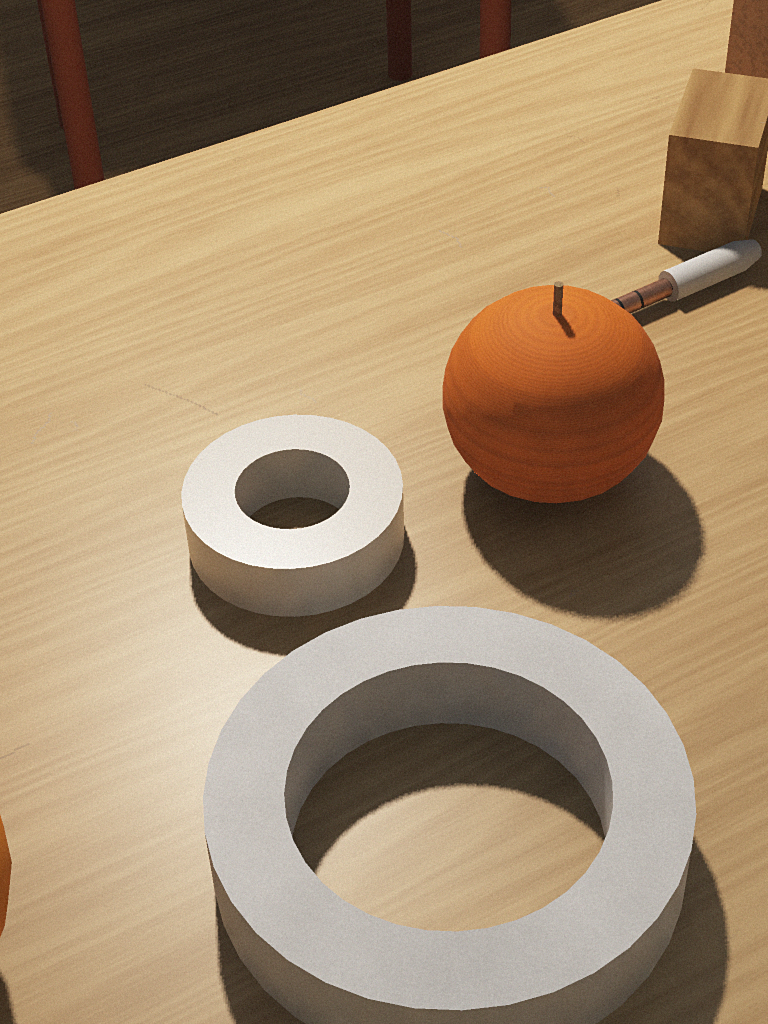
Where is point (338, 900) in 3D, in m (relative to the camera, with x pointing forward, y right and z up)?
(0.384, -0.010, -0.085)

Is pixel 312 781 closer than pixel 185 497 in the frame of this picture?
Yes

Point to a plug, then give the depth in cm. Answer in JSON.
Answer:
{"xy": [694, 275], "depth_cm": 56.4}

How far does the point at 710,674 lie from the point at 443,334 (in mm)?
158

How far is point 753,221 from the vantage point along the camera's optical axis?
0.599 metres

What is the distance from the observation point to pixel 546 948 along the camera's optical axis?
374mm

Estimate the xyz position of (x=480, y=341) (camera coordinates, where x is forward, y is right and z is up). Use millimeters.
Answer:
(477, 26, 47)

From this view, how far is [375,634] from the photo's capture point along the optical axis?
1.438ft

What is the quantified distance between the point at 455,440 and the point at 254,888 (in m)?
0.154

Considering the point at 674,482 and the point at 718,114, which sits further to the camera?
the point at 718,114

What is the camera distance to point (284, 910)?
1.254 feet

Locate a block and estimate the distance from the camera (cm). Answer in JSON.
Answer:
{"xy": [715, 161], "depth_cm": 56.3}

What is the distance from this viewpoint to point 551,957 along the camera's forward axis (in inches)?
14.65

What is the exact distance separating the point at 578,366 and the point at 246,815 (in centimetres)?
15.1

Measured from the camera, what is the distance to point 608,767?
407mm

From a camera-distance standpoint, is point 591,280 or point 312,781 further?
point 591,280

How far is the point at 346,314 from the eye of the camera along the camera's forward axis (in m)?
0.569

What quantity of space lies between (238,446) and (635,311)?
0.148 m

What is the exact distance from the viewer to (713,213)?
0.576 m
